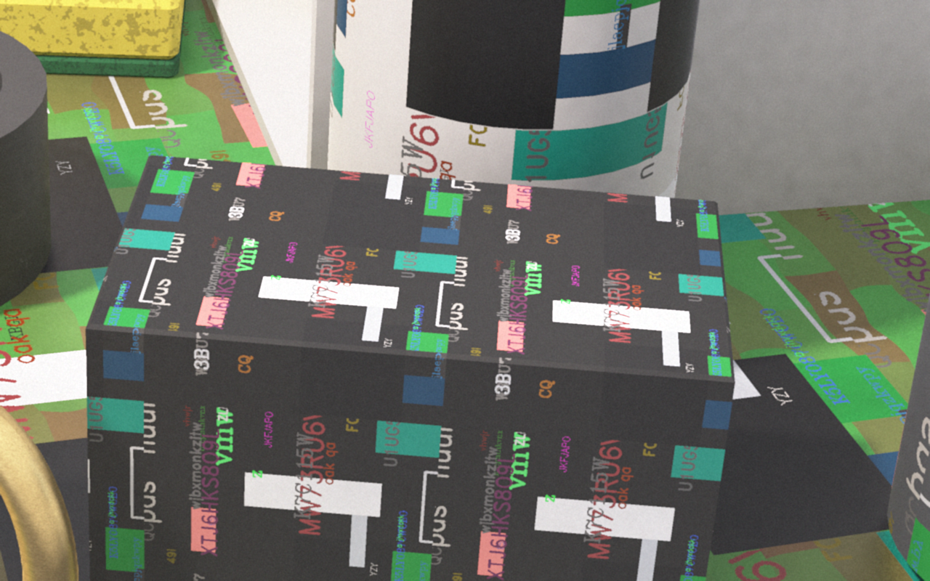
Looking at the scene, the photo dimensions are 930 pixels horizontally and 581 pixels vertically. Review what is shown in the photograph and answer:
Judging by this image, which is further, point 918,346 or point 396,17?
point 918,346

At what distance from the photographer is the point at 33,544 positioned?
412 millimetres

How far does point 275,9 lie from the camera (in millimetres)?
764

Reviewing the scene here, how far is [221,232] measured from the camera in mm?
485

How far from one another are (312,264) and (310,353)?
31 mm

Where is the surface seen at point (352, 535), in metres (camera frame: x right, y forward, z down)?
(-0.023, 0.472, 0.050)

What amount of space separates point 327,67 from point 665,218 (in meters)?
0.14

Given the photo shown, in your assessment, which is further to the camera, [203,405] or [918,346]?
[918,346]

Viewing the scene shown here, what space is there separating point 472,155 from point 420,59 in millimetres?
26

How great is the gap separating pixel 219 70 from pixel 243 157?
0.195 feet

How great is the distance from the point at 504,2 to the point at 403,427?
0.11 metres

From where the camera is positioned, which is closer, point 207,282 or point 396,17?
point 207,282

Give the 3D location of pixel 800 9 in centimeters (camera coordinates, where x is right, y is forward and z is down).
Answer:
(9.3, 64.4, -7.8)

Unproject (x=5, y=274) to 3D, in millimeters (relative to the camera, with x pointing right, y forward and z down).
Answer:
(-119, 600, -4)

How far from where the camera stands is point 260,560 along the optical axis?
47.7cm

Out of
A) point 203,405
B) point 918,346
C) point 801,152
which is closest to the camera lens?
point 203,405

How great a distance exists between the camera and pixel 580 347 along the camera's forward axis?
455 millimetres

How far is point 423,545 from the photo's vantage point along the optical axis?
0.47m

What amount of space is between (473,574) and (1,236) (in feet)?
0.60

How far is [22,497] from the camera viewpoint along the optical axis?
1.343ft

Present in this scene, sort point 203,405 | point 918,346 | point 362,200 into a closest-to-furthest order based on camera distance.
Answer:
point 203,405 → point 362,200 → point 918,346

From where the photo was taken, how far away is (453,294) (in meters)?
0.47

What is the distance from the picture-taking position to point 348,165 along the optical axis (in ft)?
1.85
